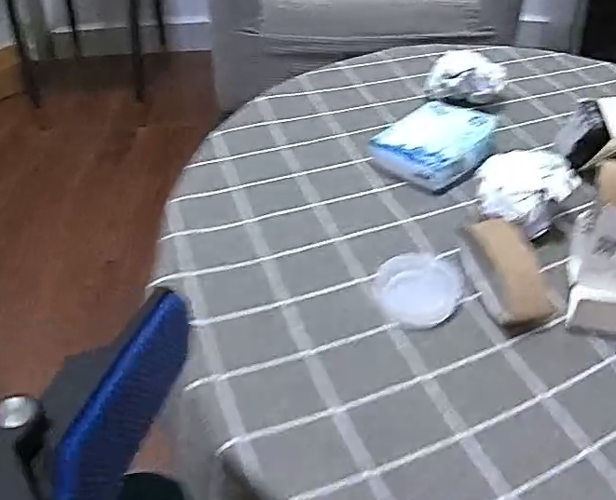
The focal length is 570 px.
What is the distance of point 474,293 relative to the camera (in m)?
0.274

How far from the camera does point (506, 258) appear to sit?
251 mm

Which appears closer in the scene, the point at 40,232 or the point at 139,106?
the point at 40,232

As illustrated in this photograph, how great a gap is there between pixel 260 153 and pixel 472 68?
16.7 cm

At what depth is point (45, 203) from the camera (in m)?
1.184

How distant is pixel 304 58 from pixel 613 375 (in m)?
1.037

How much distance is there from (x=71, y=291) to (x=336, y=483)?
2.976 feet

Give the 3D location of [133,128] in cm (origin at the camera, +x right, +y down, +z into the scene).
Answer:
(-45.5, -29.3, 140.8)

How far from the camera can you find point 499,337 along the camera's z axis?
0.252m

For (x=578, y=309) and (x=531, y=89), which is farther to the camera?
(x=531, y=89)

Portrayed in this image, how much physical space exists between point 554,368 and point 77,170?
1245 millimetres

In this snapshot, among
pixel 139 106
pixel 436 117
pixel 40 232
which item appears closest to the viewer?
pixel 436 117

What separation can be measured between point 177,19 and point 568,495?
1.806 metres

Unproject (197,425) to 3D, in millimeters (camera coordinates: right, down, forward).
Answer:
(-50, 78, 240)

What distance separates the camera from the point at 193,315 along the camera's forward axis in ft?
0.884

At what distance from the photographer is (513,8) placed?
3.608 ft

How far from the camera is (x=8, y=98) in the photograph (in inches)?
61.60

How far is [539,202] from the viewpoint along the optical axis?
27.8 centimetres

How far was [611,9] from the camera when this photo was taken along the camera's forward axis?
4.608 feet

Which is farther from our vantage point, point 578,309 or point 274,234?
point 274,234

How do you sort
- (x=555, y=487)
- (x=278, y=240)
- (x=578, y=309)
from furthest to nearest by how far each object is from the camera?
(x=278, y=240) → (x=578, y=309) → (x=555, y=487)

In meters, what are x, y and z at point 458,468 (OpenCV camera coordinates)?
(0.054, 0.087, 0.205)

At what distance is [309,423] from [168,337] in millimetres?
129
